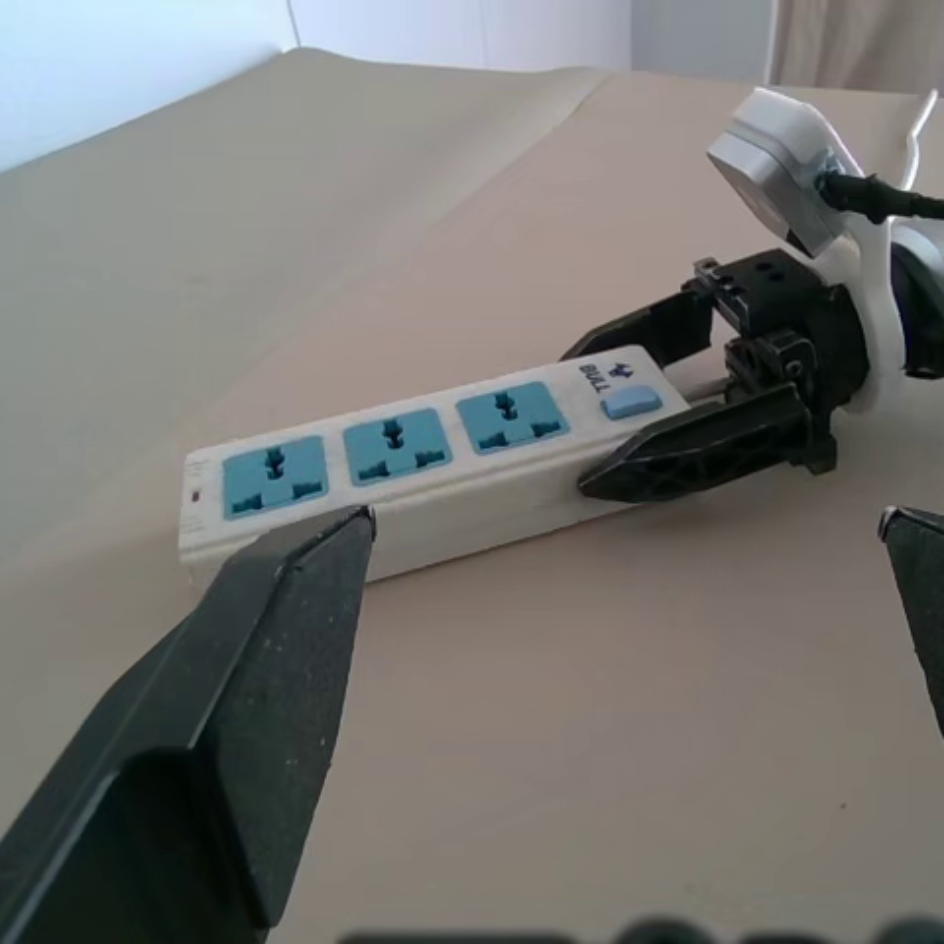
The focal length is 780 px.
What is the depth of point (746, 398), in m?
0.26
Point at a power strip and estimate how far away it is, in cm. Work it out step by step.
Location: (463, 471)
Opposite edges: (180, 540), (635, 430)
Apparent size = √((635 - 180)² + (540 - 430)²) = 468 px
Real size ≈ 15.5 cm
Distance from the camera = focal length × real size / apparent size = 780 × 15.5 / 468 = 25.8 cm
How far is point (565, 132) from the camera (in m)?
0.63
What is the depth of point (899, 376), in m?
0.26
